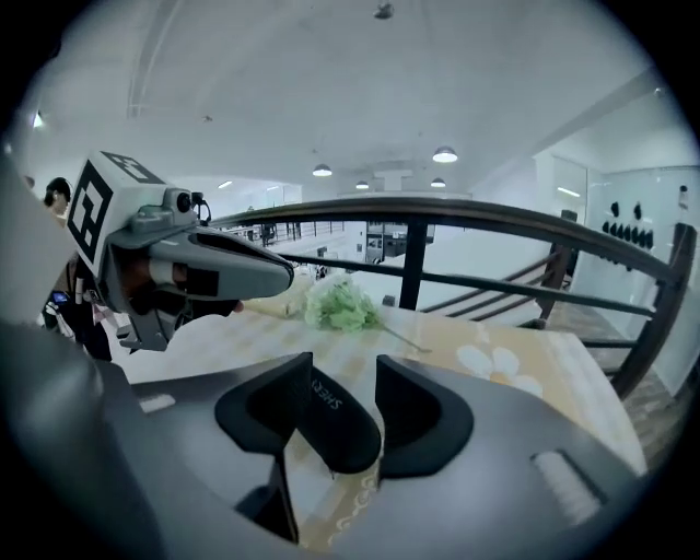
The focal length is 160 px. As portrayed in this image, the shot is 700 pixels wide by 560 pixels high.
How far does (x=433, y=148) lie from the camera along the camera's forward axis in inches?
135.62

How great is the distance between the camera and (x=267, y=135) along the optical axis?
2.824 metres

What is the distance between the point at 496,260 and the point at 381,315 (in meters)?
2.035

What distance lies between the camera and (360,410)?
0.478 ft

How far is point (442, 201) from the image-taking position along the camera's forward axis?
0.390 m

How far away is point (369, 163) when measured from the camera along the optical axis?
462.1 cm

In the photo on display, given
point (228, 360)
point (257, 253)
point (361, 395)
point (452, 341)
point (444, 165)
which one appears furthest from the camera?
point (444, 165)

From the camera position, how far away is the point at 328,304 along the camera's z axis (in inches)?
13.64

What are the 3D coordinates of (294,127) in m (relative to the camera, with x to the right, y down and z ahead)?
(-1.206, -3.279, 2.817)

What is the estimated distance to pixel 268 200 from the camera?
18.075 ft

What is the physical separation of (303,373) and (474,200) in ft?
1.696

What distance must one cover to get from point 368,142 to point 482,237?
12.305ft

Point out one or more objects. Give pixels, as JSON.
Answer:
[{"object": "case", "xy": [341, 432]}]

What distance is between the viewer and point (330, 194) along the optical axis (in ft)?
19.329

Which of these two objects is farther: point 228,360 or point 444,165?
point 444,165

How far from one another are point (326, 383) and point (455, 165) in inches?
231.74

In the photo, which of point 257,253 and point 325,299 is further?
point 325,299

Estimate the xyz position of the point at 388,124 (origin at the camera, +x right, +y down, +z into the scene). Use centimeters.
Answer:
(86.6, -333.0, 281.4)
